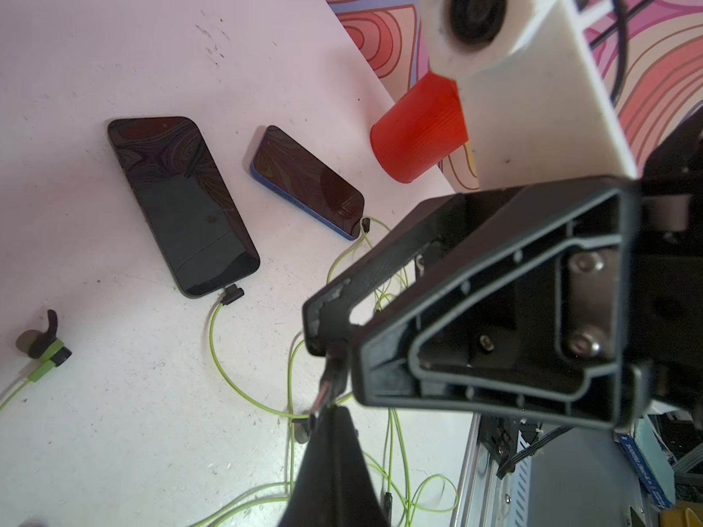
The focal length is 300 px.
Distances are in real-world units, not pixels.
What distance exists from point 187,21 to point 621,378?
1.412ft

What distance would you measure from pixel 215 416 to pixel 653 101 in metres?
0.662

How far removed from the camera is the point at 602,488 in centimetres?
56.5

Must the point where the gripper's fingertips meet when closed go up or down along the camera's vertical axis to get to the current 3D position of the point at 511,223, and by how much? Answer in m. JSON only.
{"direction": "up", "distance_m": 0.059}

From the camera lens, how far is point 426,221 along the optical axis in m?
0.109

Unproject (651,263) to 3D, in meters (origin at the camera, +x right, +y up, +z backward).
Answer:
(0.079, 0.000, -0.084)

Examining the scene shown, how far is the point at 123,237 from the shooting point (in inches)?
7.99

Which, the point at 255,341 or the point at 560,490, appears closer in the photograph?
the point at 255,341

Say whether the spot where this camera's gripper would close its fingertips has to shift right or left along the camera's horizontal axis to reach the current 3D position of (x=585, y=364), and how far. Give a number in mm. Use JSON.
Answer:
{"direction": "right", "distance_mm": 69}

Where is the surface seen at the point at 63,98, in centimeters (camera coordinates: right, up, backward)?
(-21.8, 11.7, -20.4)

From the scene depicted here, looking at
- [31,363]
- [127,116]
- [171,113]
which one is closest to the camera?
[31,363]

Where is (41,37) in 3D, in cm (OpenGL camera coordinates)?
(-24.0, 16.4, -20.7)

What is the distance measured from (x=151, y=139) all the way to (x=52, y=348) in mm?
161

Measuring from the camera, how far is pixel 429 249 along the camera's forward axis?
0.389ft

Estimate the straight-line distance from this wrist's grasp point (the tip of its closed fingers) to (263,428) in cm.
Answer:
16.0

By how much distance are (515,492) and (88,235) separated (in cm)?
53.3

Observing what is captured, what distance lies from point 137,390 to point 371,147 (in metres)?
0.400

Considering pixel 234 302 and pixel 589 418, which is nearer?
pixel 589 418

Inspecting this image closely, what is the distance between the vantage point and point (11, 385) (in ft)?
0.483

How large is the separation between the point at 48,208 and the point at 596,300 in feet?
0.936

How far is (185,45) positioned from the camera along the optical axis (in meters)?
0.291

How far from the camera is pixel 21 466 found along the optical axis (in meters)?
0.142

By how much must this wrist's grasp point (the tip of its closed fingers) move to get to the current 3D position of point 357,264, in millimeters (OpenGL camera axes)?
(9, 49, -4)

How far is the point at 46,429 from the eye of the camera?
0.495ft

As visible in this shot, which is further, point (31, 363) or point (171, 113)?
point (171, 113)

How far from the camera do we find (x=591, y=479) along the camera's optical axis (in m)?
0.550

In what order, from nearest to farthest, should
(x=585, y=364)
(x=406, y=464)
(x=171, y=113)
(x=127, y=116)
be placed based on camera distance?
1. (x=585, y=364)
2. (x=127, y=116)
3. (x=171, y=113)
4. (x=406, y=464)
